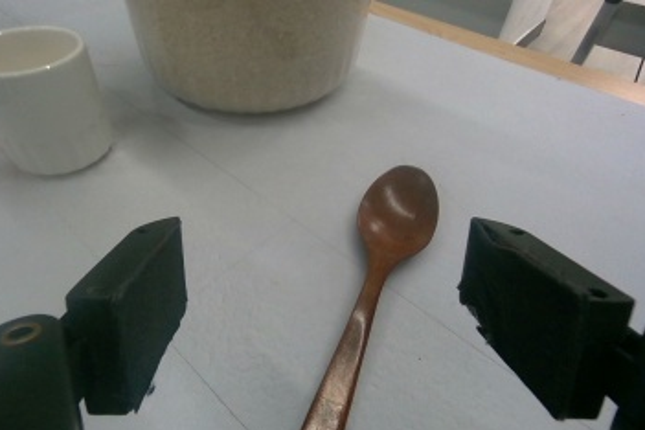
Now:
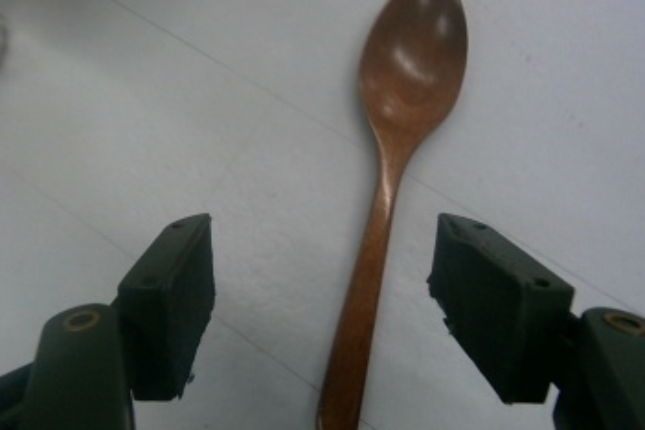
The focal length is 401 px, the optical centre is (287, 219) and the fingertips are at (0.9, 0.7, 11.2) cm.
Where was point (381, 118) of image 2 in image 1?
[372, 234]
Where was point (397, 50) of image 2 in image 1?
[388, 192]
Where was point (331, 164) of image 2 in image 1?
[328, 268]
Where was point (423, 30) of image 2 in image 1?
[409, 184]
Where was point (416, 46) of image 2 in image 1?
[402, 194]
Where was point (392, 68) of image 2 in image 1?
[383, 203]
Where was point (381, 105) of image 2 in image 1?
[371, 223]
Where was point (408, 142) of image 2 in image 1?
[393, 257]
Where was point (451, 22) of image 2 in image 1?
[428, 183]
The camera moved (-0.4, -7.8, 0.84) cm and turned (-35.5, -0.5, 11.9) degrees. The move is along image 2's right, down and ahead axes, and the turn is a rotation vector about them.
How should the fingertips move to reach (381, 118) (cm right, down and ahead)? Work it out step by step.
Match in image 1: (372, 234)
Lens distortion: small
With the camera's turn undone = (372, 234) rotated by (35.5, 0.5, -11.9) degrees = (366, -68)
Shift in y = -68 - 118 = -186 px
Pixels from centre = -68 - 219 = -287 px
Depth = (focal length × move down - pixels from centre × move ahead) / shift = (401 × (-7.8) - (-287) × 0.84) / (-186) = (-3127.8 - (-241.08)) / (-186) = -2886.72 / (-186) = 15.5 cm
Right of the camera = (x - centre x) × depth / focal length = (381 - 287) × 15.5 / 401 = 3.6 cm
Down from the camera = (y - centre y) × depth / focal length = (118 - 219) × 15.5 / 401 = -3.9 cm
Offset = (right, down, depth) - fingertips = (3.6, -3.9, 15.5) - (0.9, 0.7, 11.2) = (2.7, -4.6, 4.3) cm
Between the fingers? no
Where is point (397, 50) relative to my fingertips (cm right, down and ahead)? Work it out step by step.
Match in image 1: (388, 192)
Lens distortion: small
With the camera's turn undone = (388, 192) rotated by (35.5, 0.5, -11.9) degrees = (382, -140)
Shift in y = -140 - 50 = -190 px
Pixels from centre = -140 - 219 = -359 px
Depth = (focal length × move down - pixels from centre × move ahead) / shift = (401 × (-7.8) - (-359) × 0.84) / (-190) = (-3127.8 - (-301.56)) / (-190) = -2826.24 / (-190) = 14.9 cm
Right of the camera = (x - centre x) × depth / focal length = (397 - 287) × 14.9 / 401 = 4.1 cm
Down from the camera = (y - centre y) × depth / focal length = (50 - 219) × 14.9 / 401 = -6.3 cm
Offset = (right, down, depth) - fingertips = (4.1, -6.3, 14.9) - (0.9, 0.7, 11.2) = (3.2, -7.0, 3.7) cm
Between the fingers? no
